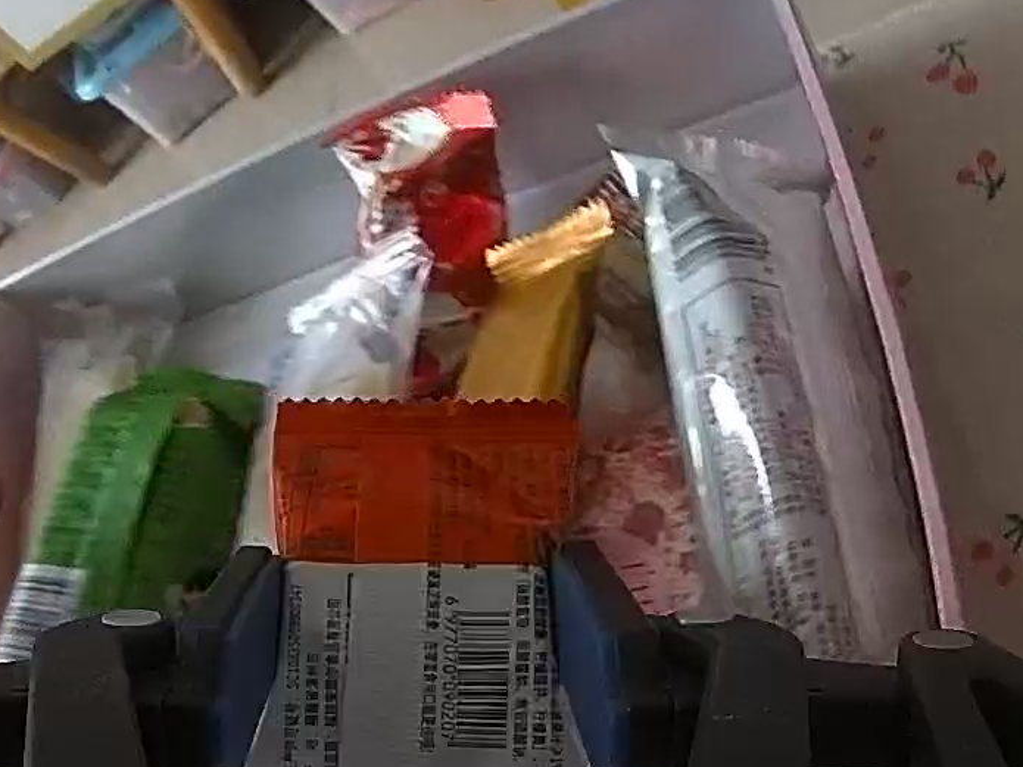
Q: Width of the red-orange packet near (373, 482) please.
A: It's about 2.0 centimetres across.
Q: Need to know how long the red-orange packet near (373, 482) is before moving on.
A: About 3.7 centimetres.
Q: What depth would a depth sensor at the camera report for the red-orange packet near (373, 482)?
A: I'd say 13.5 centimetres.
